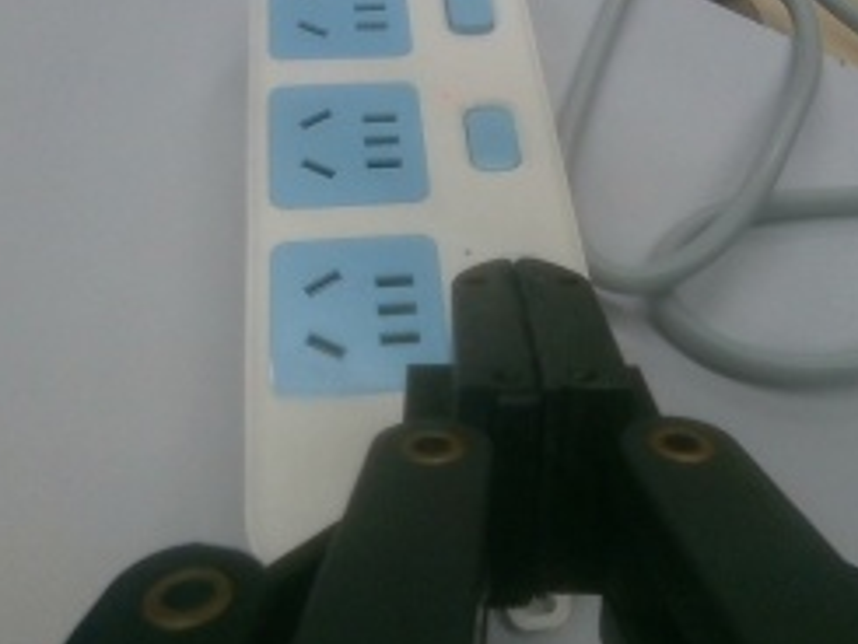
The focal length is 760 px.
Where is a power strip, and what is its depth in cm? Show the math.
Position in the image: (404, 155)
Edges: (250, 245), (579, 245)
Size in pixels = 579 - 250 = 329 px
Physical size ≈ 7.0 cm
Distance from the camera = focal length * physical size / size in pixels = 760 * 7.0 / 329 = 16.2 cm
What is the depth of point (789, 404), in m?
0.182
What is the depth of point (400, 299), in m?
0.154
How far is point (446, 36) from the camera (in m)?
0.190
